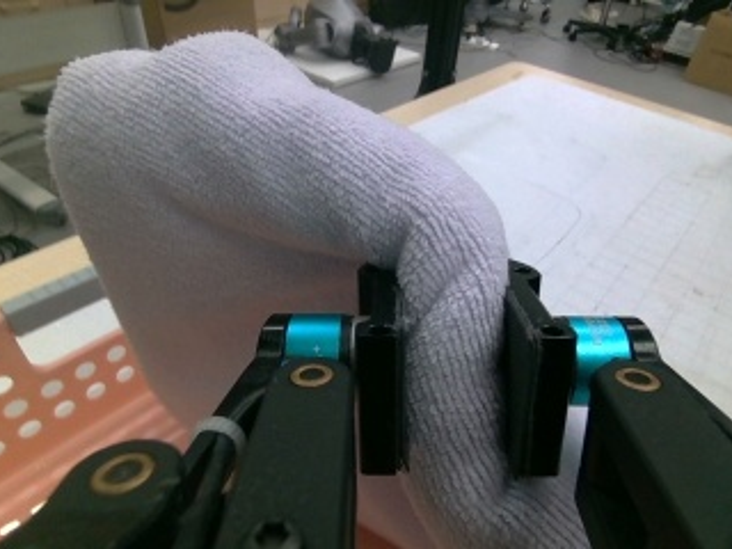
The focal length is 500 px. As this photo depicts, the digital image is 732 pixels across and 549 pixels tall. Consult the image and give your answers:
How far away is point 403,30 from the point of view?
122.69 inches

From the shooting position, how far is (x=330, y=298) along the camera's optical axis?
0.118 metres

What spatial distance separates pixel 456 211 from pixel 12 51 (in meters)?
1.895

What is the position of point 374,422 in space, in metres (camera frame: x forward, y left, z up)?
(0.081, -0.001, -0.024)

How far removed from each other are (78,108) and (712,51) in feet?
11.629

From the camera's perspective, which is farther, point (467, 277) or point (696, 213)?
point (696, 213)

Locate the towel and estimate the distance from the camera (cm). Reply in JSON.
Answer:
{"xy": [255, 195], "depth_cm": 9.6}

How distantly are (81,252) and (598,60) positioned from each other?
3.406 m

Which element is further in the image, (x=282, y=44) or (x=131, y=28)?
(x=282, y=44)

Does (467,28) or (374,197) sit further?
(467,28)

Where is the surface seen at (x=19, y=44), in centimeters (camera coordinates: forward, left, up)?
(152.7, 102.5, 68.2)

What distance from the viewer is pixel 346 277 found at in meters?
0.110

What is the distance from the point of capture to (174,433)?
0.275 m

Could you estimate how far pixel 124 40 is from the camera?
1.751 metres

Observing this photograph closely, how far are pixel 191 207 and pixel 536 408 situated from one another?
3.13 inches

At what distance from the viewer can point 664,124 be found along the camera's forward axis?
0.644 meters

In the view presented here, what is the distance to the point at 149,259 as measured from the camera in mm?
128

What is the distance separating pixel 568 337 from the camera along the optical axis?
2.90 inches
